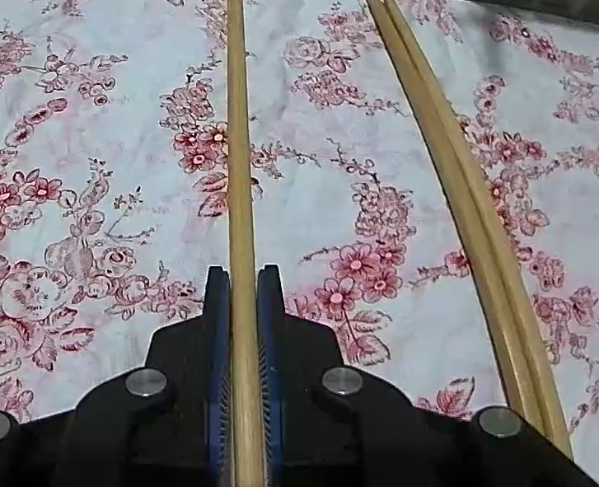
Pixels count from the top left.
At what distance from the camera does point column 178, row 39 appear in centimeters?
From the lens, point column 178, row 39 is about 18.2 cm away.
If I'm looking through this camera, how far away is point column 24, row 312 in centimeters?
In this image, the depth of point column 24, row 312 is roughly 12.2 cm.
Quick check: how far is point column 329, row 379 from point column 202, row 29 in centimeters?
As the crow flies, point column 329, row 379 to point column 202, row 29 is 15.8 cm.
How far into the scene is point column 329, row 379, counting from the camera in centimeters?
In camera coordinates, point column 329, row 379 has a depth of 8.0 cm.
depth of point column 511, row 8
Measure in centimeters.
In camera coordinates, point column 511, row 8 has a depth of 23.2 cm.
